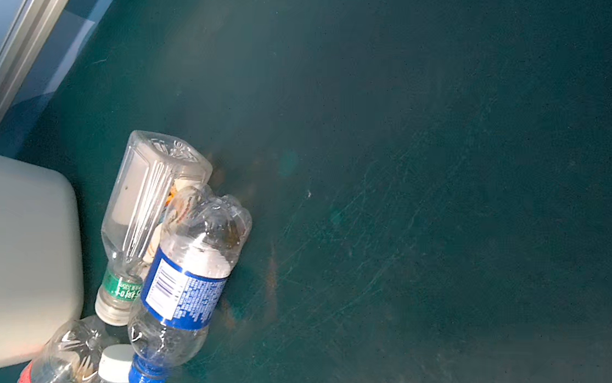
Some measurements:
Comparing how far the spot at pixel [420, 37] and the spot at pixel [232, 311] are from the camera, the nearer is the spot at pixel [420, 37].
From the lens, the spot at pixel [22, 245] is about 313 millimetres away.
Seen from the camera, the spot at pixel [279, 145] lies at a depth of 276 millimetres.
In the real scene, the spot at pixel [22, 245] and the spot at pixel [279, 275] are separated by 259 millimetres, point to point.
